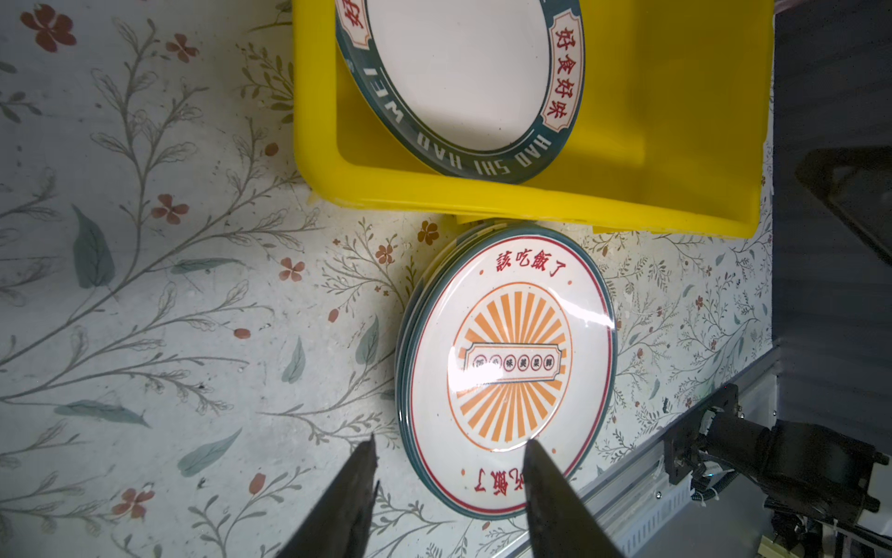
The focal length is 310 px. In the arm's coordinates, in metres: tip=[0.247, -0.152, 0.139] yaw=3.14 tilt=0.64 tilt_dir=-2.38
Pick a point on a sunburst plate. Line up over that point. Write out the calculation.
Sunburst plate: pixel (507, 368)
Going straight down, the gripper lands at: (350, 354)
Offset right in the picture ≈ 0.115 m
Offset up in the picture ≈ -0.020 m
Picture right, in the arm's axes = (cos(yaw), sin(yaw)) = (cos(3.14), sin(3.14)) = (-1.000, 0.002)
Picture up, in the arm's axes = (-sin(yaw), cos(yaw)) = (-0.002, -1.000)
Move = offset right × picture right + offset up × picture up = 0.115 × (-1.000, 0.002) + (-0.020) × (-0.002, -1.000) = (-0.115, 0.020) m
Target = tip + move = (0.247, -0.152) + (-0.115, 0.020) = (0.132, -0.132) m
Distance to move = √((-0.115)² + 0.020²) = 0.117 m
Already lined up (within 0.02 m)? 0.117 ≥ 0.02, so no
